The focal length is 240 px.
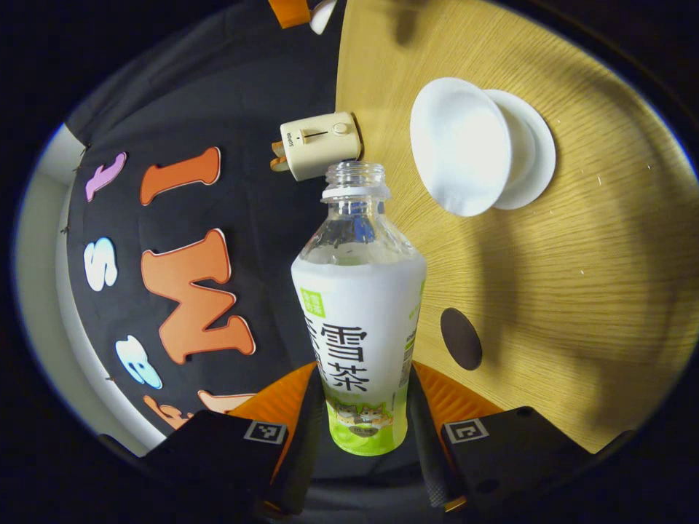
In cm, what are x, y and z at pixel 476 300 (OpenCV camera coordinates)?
(11.9, 4.2, 19.3)

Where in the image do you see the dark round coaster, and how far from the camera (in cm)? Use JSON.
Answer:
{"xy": [461, 338], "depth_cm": 22.6}

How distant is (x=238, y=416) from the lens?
0.07 meters

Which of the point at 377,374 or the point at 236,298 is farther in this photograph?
the point at 236,298

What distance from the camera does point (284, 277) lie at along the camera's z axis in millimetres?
526

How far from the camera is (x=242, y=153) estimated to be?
0.55 meters

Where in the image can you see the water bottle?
[359, 313]

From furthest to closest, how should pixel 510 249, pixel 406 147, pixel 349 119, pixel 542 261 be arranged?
pixel 349 119
pixel 406 147
pixel 510 249
pixel 542 261

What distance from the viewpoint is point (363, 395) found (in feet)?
0.31

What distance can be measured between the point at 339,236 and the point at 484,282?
0.15 metres

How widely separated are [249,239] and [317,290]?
1.652 feet

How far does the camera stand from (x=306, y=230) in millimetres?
557

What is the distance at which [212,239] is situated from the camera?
1.641 feet

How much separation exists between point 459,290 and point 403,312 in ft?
0.55

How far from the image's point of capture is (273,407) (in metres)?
0.08

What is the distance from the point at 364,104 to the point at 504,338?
0.43 metres

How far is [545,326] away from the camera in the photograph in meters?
0.11

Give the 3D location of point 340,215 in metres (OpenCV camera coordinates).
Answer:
(-0.004, -0.021, 0.091)

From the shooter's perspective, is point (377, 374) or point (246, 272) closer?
point (377, 374)
